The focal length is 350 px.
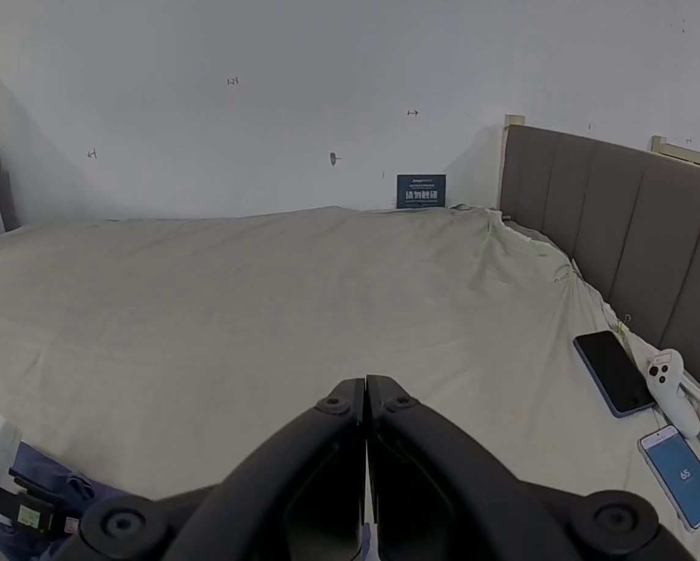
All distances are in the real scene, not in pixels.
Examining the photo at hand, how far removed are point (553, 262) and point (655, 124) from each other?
116.8 centimetres

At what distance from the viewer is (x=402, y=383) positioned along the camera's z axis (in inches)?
18.36

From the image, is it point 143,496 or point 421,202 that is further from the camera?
point 421,202

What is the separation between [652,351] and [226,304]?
743 mm

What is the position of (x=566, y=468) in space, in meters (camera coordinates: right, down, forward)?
(0.241, 0.227, 0.314)

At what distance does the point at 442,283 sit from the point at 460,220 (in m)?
0.41

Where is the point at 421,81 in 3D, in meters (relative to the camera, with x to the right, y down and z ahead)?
(0.234, -0.654, 1.001)

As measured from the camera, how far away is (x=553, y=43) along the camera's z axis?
90.8 centimetres

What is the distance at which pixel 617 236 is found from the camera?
0.52 meters

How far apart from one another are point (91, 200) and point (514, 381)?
156.8 centimetres

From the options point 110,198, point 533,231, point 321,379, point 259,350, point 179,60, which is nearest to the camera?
point 321,379

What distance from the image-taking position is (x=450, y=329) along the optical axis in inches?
21.81

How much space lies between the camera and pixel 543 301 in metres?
0.59

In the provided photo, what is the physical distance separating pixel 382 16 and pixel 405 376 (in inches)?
42.03

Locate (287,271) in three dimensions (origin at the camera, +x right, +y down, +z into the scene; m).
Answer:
(-0.139, -0.019, 0.762)

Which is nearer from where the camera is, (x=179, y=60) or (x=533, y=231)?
(x=533, y=231)

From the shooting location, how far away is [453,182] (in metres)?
1.17

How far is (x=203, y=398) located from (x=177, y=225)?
0.80m

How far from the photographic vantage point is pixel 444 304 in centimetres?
61.5

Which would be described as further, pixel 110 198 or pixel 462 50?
pixel 110 198

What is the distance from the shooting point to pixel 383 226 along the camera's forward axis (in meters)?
1.00

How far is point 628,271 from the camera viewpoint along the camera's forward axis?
492 mm

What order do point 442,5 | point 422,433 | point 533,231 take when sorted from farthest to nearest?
point 442,5 → point 533,231 → point 422,433
